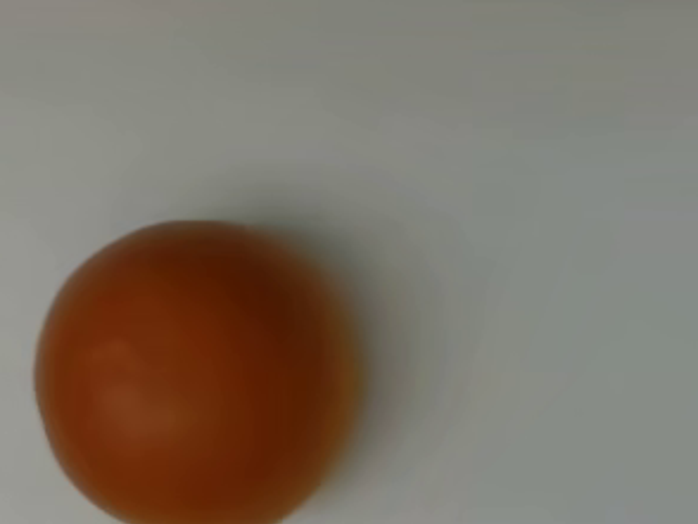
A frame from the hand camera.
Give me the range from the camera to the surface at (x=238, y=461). 277mm.
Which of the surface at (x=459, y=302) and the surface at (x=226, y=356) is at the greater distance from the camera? The surface at (x=459, y=302).
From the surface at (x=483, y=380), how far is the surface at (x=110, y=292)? 86mm.
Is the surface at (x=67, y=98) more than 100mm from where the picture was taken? Yes.
